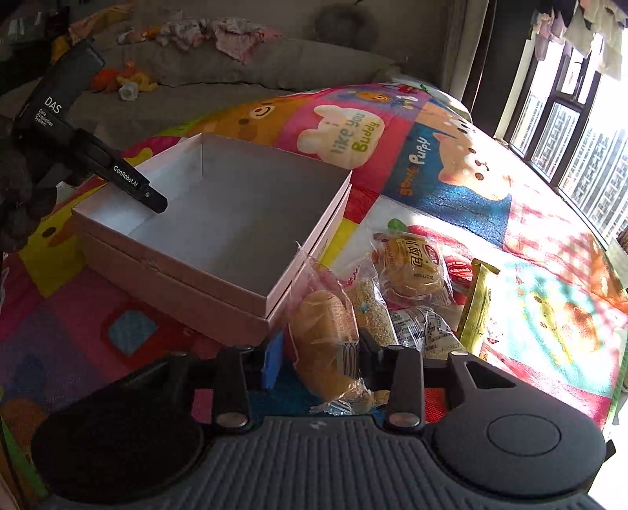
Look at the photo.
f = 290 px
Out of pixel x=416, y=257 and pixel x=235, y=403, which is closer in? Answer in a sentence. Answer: Of pixel x=416, y=257 and pixel x=235, y=403, the camera is closer to pixel x=235, y=403.
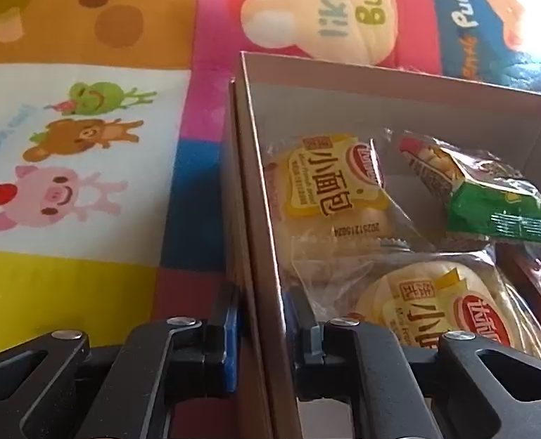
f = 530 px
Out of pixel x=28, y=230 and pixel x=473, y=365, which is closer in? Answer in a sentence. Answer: Of pixel x=28, y=230 and pixel x=473, y=365, the camera is closer to pixel x=473, y=365.
